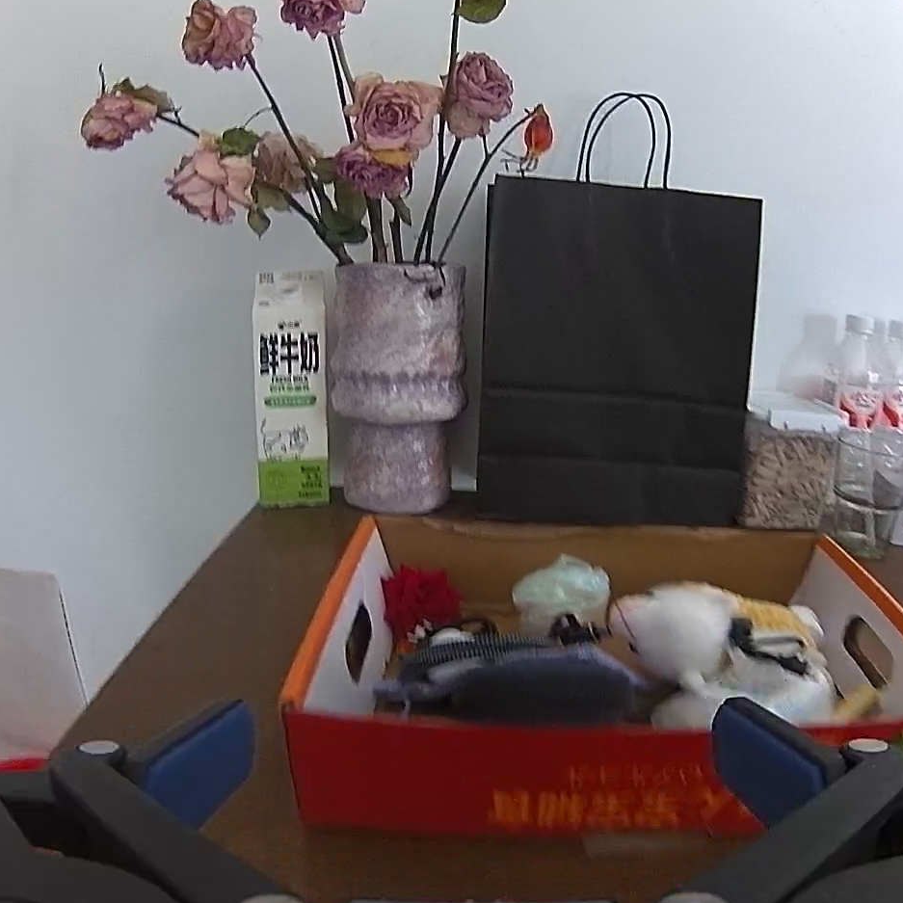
1. Which is the more distant of the cardboard box at (370, 771) and the white plush toy at (680, 627)?
the white plush toy
2. From end to end, how long is the milk carton at (289, 301), in inches? Round it.
9 inches
3. What distance separates the milk carton at (289, 301) from the camera, in inches? Round it.
26 inches
